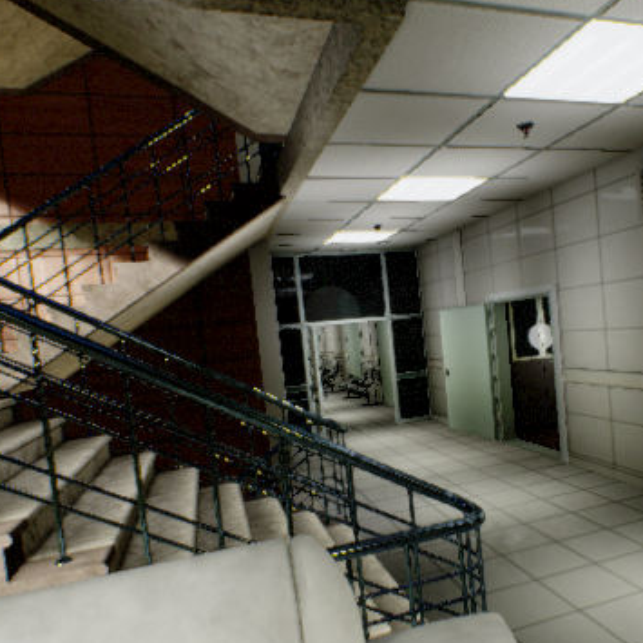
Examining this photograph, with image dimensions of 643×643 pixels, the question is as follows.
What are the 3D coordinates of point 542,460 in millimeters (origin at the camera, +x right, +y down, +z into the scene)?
(2782, 1758, 6796)

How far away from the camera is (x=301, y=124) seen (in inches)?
174

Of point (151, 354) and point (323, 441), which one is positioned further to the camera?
point (151, 354)

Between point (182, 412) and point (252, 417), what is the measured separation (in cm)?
596

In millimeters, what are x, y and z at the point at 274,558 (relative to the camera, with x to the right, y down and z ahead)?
(-156, 860, 2090)

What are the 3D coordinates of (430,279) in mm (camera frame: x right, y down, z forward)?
(2044, -736, 10499)

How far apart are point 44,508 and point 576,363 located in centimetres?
544

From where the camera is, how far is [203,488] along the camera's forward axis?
4798 millimetres

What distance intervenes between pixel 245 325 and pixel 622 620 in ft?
20.6

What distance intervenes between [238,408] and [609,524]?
366cm

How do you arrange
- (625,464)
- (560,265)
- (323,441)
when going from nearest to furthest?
(323,441), (625,464), (560,265)

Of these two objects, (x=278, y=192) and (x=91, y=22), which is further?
(x=278, y=192)

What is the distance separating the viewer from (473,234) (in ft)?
28.3

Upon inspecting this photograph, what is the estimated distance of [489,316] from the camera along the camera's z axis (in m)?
8.24

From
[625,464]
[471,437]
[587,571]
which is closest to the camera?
[587,571]

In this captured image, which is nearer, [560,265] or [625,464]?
[625,464]

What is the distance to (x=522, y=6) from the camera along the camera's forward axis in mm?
2713

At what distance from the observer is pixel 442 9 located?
2747 mm

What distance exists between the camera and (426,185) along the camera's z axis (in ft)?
20.0

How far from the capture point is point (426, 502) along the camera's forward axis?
19.0 ft

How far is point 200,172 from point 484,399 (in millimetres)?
5119

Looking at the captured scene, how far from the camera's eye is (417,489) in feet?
8.74

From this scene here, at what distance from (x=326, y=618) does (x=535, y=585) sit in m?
2.28
